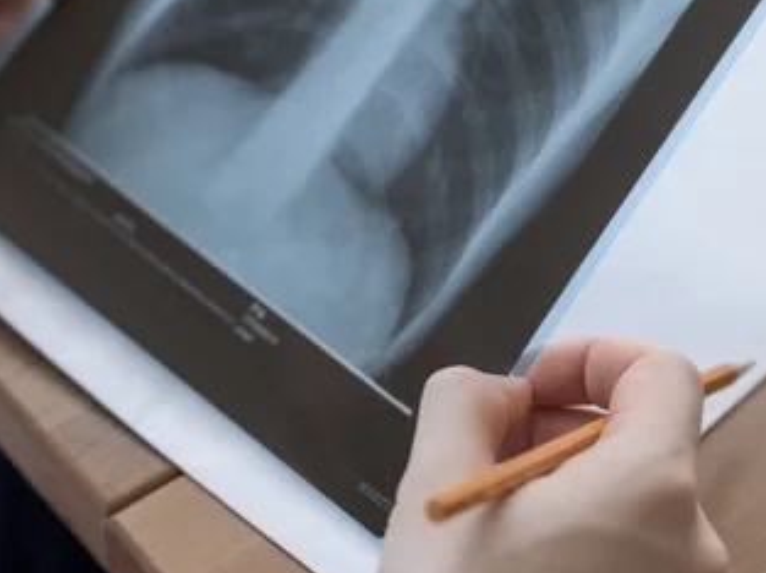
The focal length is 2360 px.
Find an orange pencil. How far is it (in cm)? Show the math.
Location: (549, 456)
Edge pixels: (429, 513), (750, 363)
Size in the image = √((750 - 429)² + (513 - 363)²) = 354 px
True size ≈ 9.5 cm
Depth = focal length · true size / size in the image = 2360 · 9.5 / 354 = 63.3 cm
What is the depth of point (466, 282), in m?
0.722
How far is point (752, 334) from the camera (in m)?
0.736
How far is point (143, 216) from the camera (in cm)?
77.1
